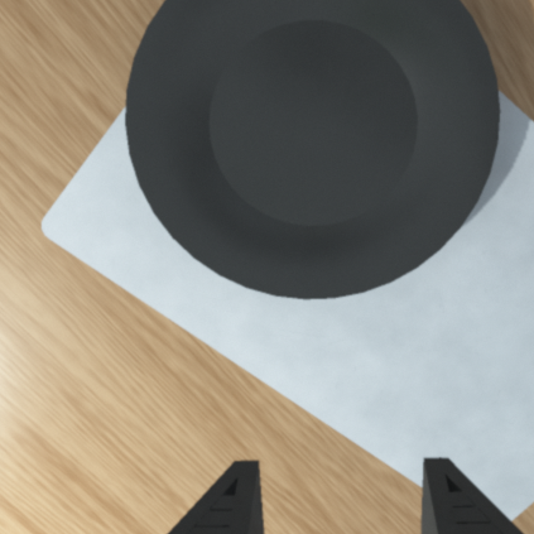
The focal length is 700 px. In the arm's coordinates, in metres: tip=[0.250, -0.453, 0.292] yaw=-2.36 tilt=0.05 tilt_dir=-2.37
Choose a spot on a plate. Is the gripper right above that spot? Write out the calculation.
Plate: pixel (312, 115)
Going straight down, the gripper lands at: (310, 123)
Gap right in the picture ≈ 0.001 m
Gap up in the picture ≈ 0.004 m
Picture right, in the arm's axes = (cos(yaw), sin(yaw)) = (cos(-2.36), sin(-2.36)) = (-0.710, -0.704)
Picture up, in the arm's axes = (-sin(yaw), cos(yaw)) = (0.704, -0.710)
Move = gap right × picture right + gap up × picture up = 0.001 × (-0.710, -0.704) + 0.004 × (0.704, -0.710) = (0.002, -0.004) m
Target = tip + move = (0.250, -0.453) + (0.002, -0.004) = (0.252, -0.457) m
Length of the move = √(0.002² + (-0.004)²) = 0.004 m
Lined up (within 0.02 m)? 0.004 < 0.02, so yes
